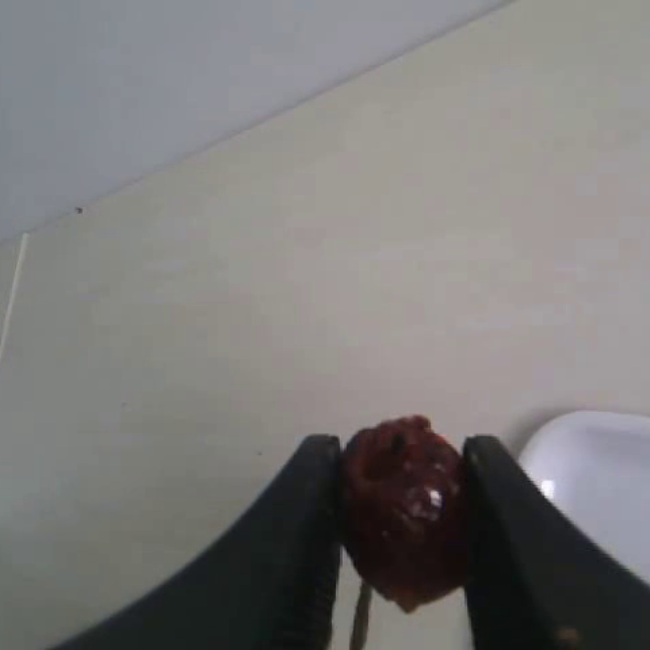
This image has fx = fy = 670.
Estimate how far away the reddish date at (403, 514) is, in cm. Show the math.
Actual size ≈ 2.9 cm
Endpoints: (400, 419), (407, 611)
Size in pixels = sqrt((407 - 400)^2 + (611 - 419)^2) = 192 px
Distance from the camera = focal length * actual size / size in pixels = 670 * 2.9 / 192 = 10.1 cm
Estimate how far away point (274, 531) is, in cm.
8.3
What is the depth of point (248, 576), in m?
0.074
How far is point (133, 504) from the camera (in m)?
0.460
